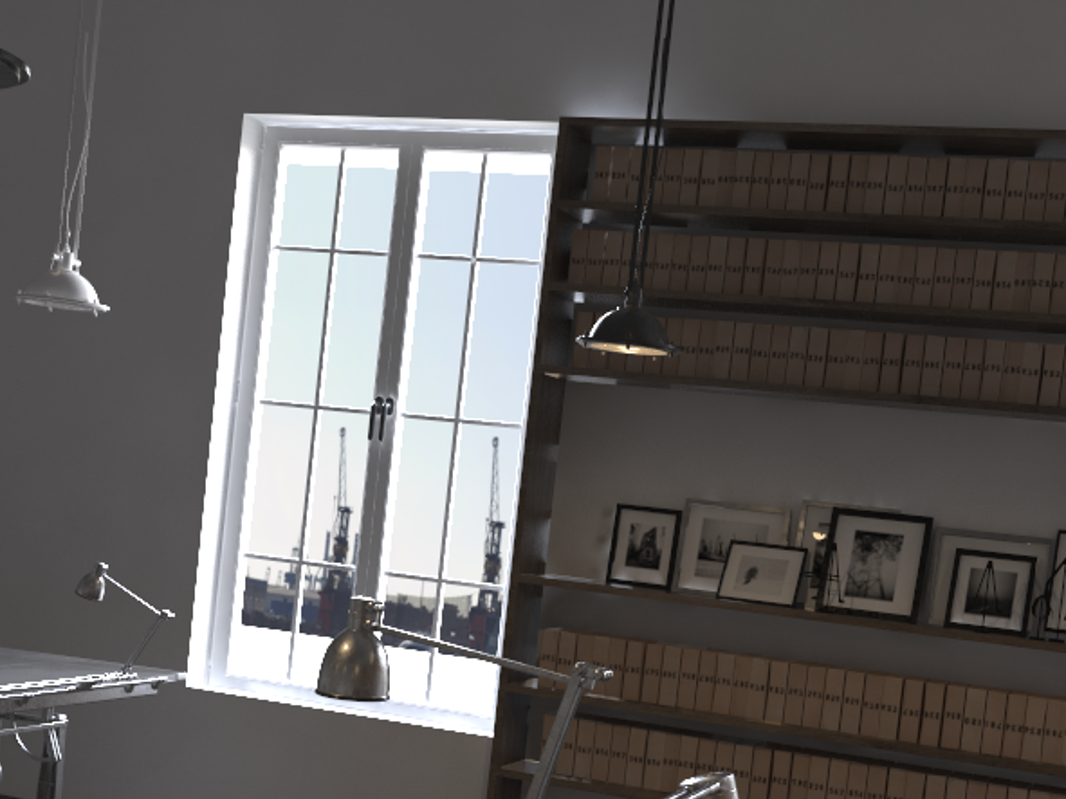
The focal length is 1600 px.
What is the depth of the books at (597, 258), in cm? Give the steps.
Opposite edges: (598, 229), (592, 286)
True size ≈ 22.2 cm
Size in pixels = √((598 - 592)² + (286 - 229)²) = 57 px
Distance from the camera = focal length · true size / size in pixels = 1600 · 22.2 / 57 = 623.2 cm
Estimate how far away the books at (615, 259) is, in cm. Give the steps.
Opposite edges: (617, 230), (612, 288)
True size ≈ 22.7 cm
Size in pixels = √((617 - 612)² + (288 - 230)²) = 58 px
Distance from the camera = focal length · true size / size in pixels = 1600 · 22.7 / 58 = 626.2 cm
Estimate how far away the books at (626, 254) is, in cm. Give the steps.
Opposite edges: (629, 229), (621, 287)
True size ≈ 22.5 cm
Size in pixels = √((629 - 621)² + (287 - 229)²) = 59 px
Distance from the camera = focal length · true size / size in pixels = 1600 · 22.5 / 59 = 610.2 cm
